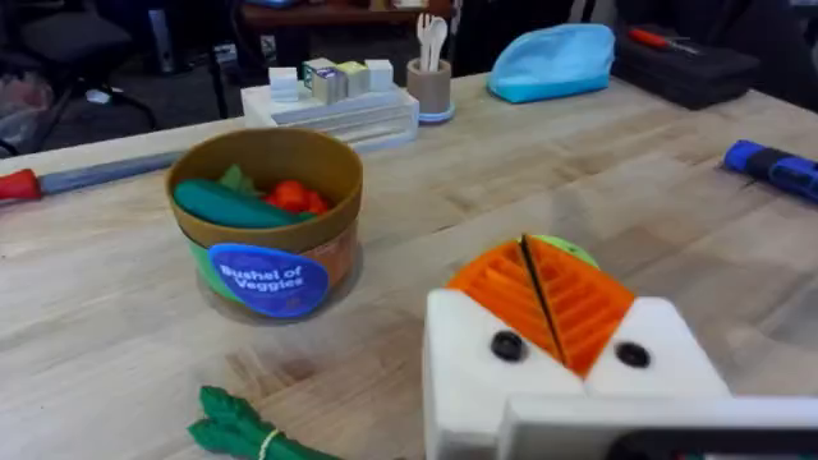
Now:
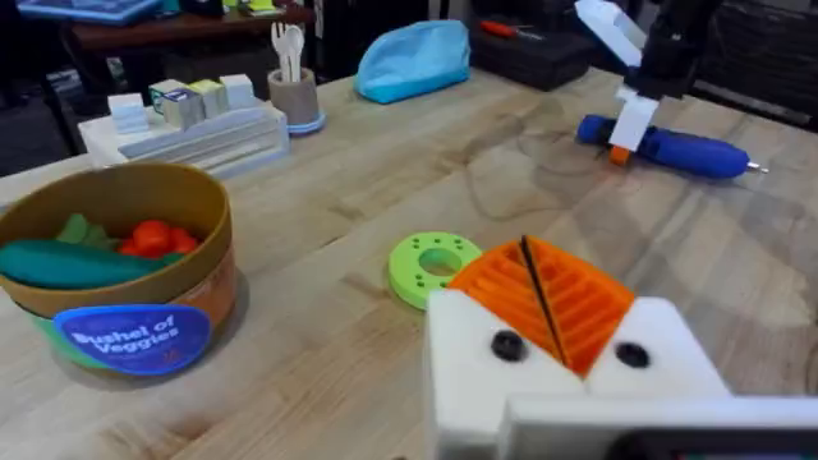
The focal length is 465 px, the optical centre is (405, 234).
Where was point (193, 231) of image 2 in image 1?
[326, 196]
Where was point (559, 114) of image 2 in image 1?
[704, 136]
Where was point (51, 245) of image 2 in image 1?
[217, 187]
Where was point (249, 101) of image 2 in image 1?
[388, 86]
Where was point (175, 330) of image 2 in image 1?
[300, 280]
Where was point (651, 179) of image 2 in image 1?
[810, 222]
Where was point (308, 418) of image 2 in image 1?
[401, 386]
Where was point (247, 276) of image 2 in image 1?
[363, 246]
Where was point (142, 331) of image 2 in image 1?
[274, 275]
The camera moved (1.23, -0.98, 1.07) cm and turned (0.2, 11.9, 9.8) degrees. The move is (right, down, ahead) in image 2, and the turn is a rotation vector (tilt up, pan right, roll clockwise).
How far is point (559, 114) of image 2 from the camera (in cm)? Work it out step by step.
Same point in image 1: (704, 136)
Lens distortion: small
With the camera's turn undone = (704, 136) rotated by (-0.2, -11.9, -9.8) degrees = (564, 110)
Parallax in x = 564 − 559 = 5 px, too small to triangulate
Depth ≈ 72.4 cm
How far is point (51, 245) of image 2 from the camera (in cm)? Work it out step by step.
Same point in image 1: (217, 187)
Lens distortion: small
With the camera's turn undone = (217, 187) rotated by (-0.2, -11.9, -9.8) degrees = (87, 229)
Parallax in x = 87 − 51 = 36 px
Pixels from centre = 87 − 405 = -318 px
Depth = (focal length × move right − pixels from centre × move ahead) / parallax = (465 × 1.23 − (-318) × 1.07) / 36 = (571.95 − (-340.26)) / 36 = 912.21 / 36 = 25.3 cm
